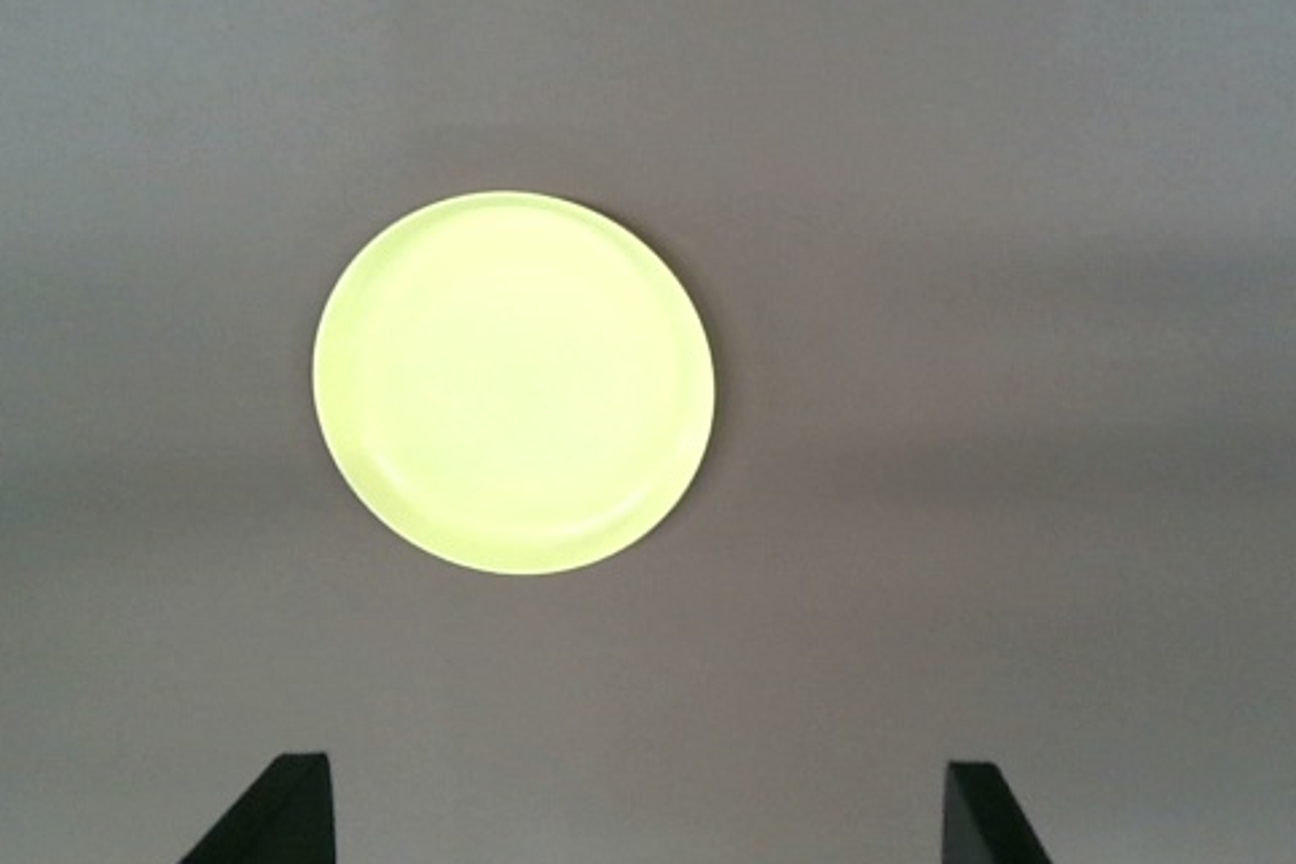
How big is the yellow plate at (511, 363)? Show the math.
Actual span: about 18.6 cm
Opposite edges: (315, 382), (712, 382)
Span in pixels = 712 - 315 = 397 px
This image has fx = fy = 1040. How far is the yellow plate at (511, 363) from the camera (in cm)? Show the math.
Distance = focal length * actual span / span in pixels = 1040 * 18.6 / 397 = 48.7 cm
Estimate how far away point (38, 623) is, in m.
0.535
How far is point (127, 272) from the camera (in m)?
0.481
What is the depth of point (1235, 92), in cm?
46.2
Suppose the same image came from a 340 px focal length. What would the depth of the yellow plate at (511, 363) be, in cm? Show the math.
Distance = focal length * actual span / span in pixels = 340 * 18.6 / 397 = 15.9 cm
